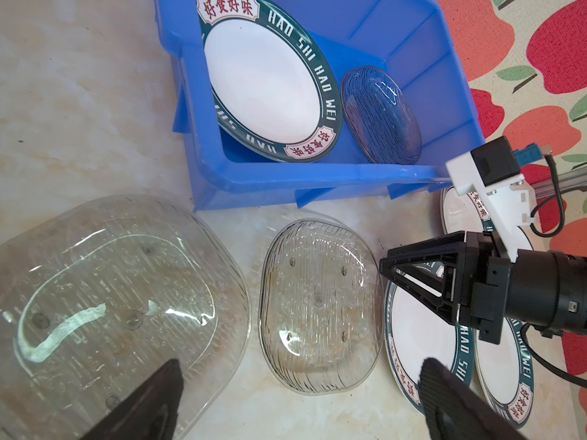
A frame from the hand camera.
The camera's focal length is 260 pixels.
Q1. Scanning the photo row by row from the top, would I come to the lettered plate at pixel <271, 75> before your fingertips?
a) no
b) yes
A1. b

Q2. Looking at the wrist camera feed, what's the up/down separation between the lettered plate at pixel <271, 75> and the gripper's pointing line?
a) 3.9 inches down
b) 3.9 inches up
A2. b

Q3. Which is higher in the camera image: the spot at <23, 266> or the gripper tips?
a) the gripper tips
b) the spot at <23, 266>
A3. b

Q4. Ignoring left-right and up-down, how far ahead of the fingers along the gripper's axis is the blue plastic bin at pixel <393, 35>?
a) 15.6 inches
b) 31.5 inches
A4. a

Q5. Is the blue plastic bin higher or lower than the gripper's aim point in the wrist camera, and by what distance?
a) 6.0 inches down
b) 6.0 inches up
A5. b

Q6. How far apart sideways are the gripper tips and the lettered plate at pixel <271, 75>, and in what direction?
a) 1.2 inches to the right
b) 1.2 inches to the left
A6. b

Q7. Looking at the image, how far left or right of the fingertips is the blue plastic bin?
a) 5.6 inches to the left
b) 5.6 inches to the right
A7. b

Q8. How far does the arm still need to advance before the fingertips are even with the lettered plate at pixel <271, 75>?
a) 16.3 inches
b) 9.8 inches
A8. b

